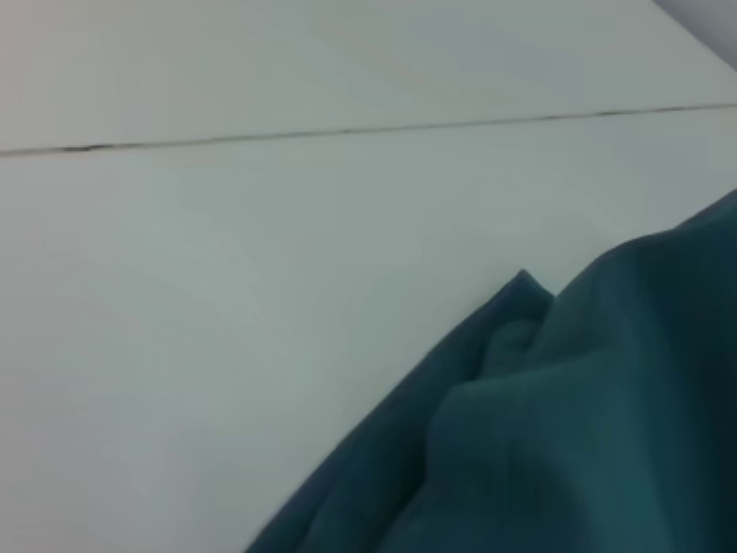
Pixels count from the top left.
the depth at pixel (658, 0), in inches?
about 29.5 inches
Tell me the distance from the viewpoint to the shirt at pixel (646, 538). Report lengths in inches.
about 9.7 inches
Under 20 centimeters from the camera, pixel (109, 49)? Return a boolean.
false
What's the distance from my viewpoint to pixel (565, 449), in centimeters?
about 25.4 centimeters
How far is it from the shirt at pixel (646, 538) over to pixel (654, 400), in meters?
about 0.044 meters
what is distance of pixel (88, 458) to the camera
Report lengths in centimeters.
about 26.1 centimeters
